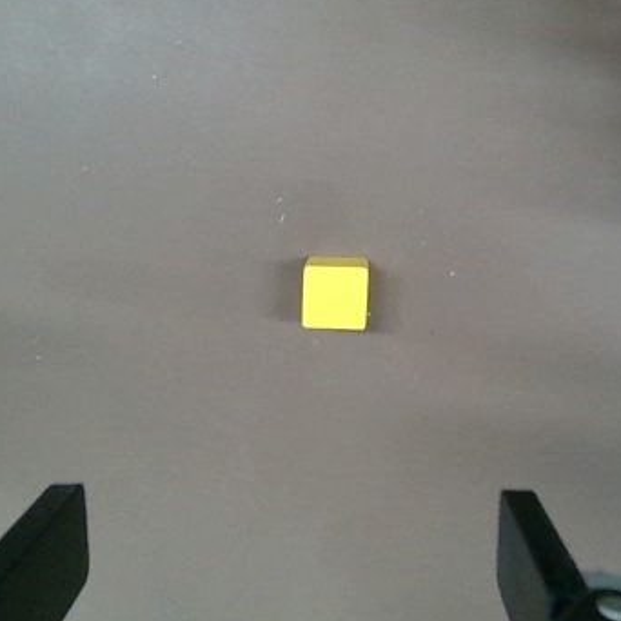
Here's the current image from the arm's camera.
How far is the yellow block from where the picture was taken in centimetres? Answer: 53.8 cm
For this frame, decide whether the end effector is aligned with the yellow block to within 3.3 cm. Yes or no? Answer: Yes
